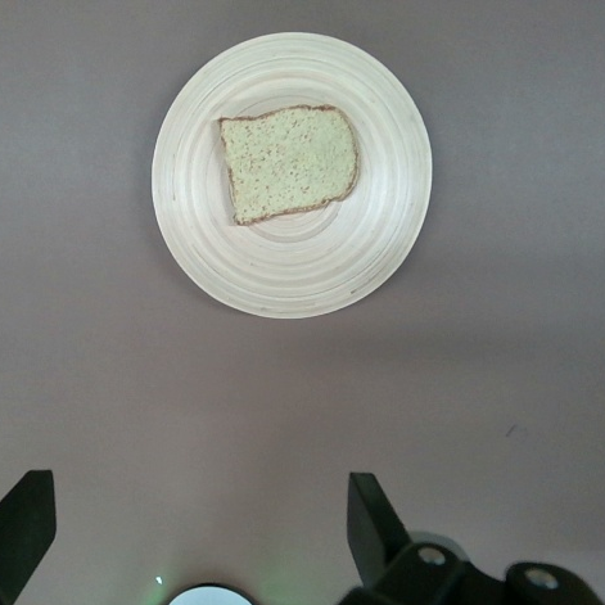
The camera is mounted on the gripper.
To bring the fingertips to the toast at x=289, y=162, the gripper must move seven centimetres to the right, nineteen centimetres up and forty centimetres forward.
